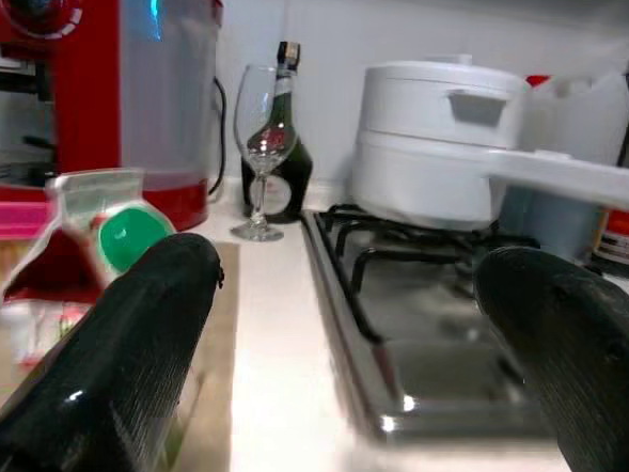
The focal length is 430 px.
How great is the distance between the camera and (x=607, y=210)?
538 millimetres

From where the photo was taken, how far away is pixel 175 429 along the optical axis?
198 mm

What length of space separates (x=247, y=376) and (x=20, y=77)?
0.44 m

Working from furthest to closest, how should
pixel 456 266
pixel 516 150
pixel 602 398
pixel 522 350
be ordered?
pixel 516 150
pixel 456 266
pixel 522 350
pixel 602 398

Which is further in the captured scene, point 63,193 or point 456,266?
point 456,266

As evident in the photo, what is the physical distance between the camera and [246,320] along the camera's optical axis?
1.035 feet

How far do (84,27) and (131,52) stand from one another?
0.145ft

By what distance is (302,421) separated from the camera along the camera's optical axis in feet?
0.72

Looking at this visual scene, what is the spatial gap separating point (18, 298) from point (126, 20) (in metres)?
0.35

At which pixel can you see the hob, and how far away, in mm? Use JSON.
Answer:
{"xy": [425, 303], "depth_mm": 348}

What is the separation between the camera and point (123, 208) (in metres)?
0.18

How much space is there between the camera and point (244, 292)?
0.36 metres

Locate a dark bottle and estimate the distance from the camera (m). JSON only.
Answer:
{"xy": [283, 135], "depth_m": 0.542}

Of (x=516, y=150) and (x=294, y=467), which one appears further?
(x=516, y=150)

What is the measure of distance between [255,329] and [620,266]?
481 mm

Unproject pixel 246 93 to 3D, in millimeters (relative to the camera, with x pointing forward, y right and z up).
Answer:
(493, -78, 164)

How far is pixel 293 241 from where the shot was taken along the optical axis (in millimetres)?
524

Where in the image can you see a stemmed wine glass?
(263,151)

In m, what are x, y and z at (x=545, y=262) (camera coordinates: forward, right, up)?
(0.083, 0.045, -0.005)

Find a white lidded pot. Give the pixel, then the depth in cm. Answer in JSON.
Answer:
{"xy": [441, 139], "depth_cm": 44.3}

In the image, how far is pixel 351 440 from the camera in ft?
0.69
